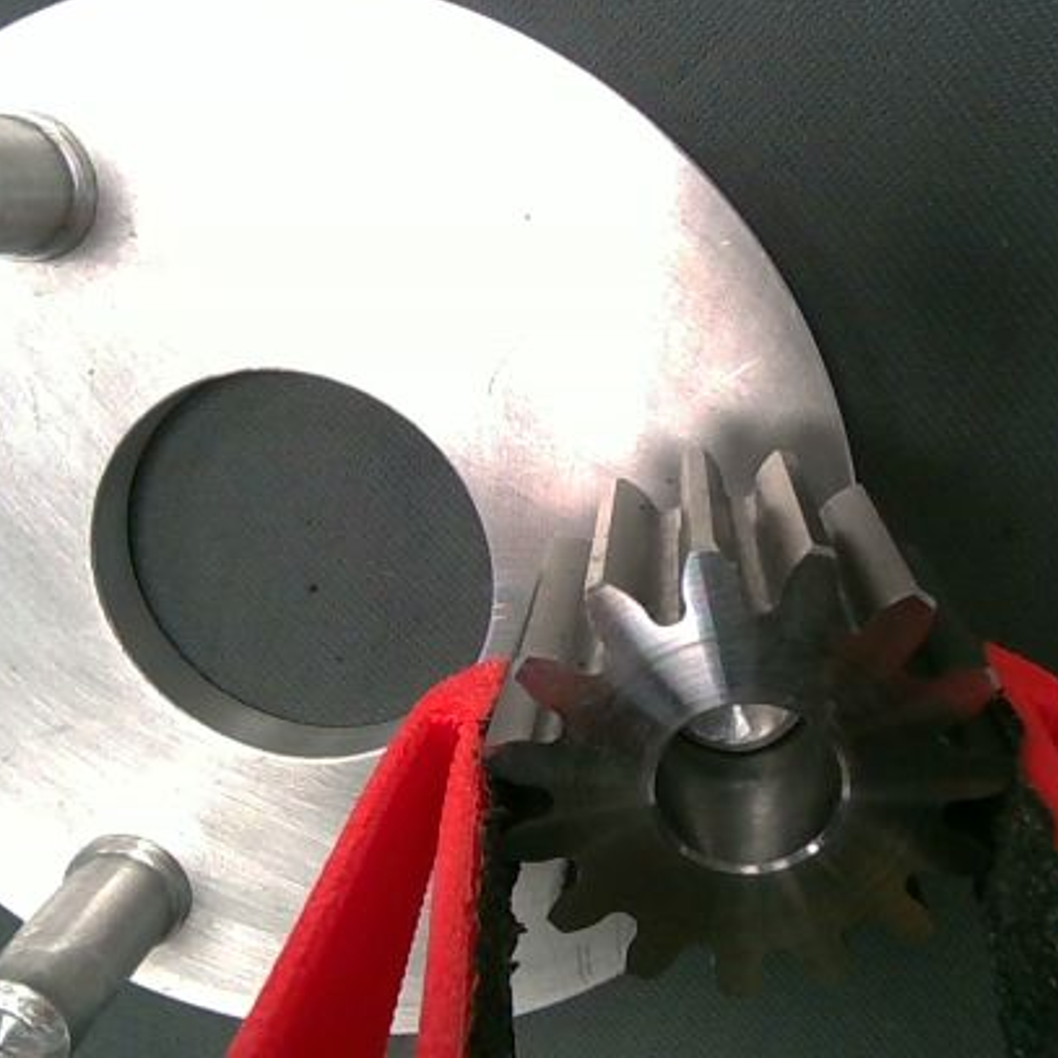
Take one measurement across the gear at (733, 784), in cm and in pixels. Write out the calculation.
Actual size: about 4.2 cm
Edge pixels: (627, 966), (883, 531)
Size in the image = sqrt((883 - 627)^2 + (966 - 531)^2) = 505 px
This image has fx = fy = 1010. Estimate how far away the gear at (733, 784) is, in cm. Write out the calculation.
Depth = focal length * actual size / size in the image = 1010 * 4.2 / 505 = 8.4 cm
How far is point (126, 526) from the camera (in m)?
0.12
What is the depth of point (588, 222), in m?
0.11
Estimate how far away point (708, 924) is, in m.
0.08
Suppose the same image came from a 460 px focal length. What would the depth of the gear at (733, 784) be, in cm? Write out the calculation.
Depth = focal length * actual size / size in the image = 460 * 4.2 / 505 = 3.8 cm
